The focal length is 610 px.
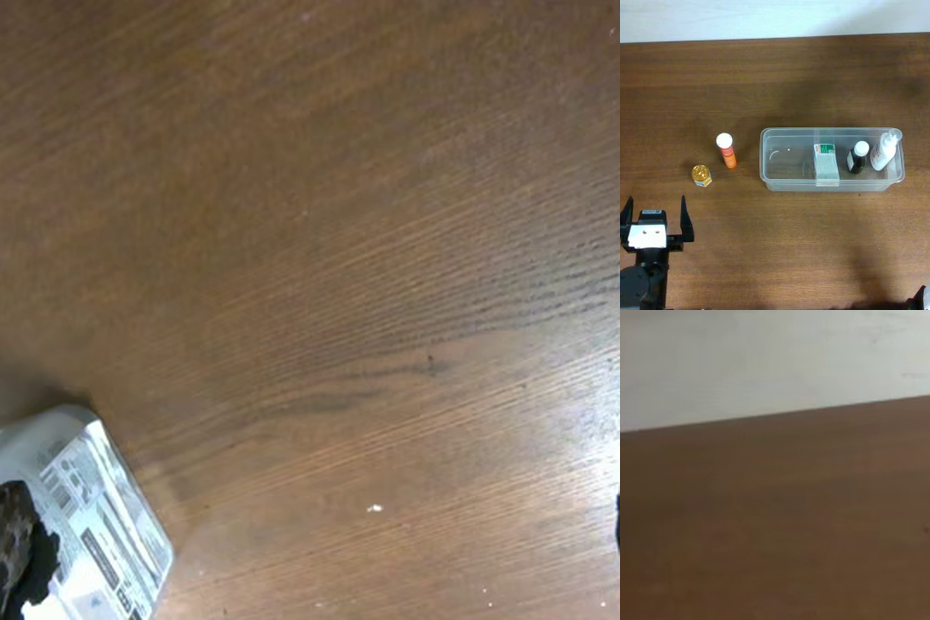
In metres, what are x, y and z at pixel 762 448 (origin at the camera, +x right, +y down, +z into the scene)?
(-0.009, -0.016, 0.602)

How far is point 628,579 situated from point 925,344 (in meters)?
0.349

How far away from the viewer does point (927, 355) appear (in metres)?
0.604

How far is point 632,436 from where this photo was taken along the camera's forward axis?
28.13 inches

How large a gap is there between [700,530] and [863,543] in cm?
13.8

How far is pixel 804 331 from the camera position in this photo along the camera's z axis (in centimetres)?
62.7

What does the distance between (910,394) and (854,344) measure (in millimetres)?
78

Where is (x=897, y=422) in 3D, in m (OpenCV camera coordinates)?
(0.118, -0.042, 0.578)

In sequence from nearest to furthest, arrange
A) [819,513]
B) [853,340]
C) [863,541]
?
[863,541] → [819,513] → [853,340]

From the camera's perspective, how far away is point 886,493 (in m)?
0.471

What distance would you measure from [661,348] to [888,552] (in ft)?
1.242

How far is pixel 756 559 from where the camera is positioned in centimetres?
44.1

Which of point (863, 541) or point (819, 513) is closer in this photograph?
point (863, 541)

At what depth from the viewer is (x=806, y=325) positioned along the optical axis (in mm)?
624

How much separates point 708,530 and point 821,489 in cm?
9.2

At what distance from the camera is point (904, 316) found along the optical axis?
23.26 inches

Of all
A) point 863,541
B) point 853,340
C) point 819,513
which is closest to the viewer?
point 863,541

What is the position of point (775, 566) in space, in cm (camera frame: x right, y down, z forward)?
(0.2, 7.0, 42.5)

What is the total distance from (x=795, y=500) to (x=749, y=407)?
213 millimetres

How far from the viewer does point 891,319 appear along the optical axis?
0.597m

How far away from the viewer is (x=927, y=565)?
1.242 ft

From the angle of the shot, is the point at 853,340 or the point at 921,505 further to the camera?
the point at 853,340
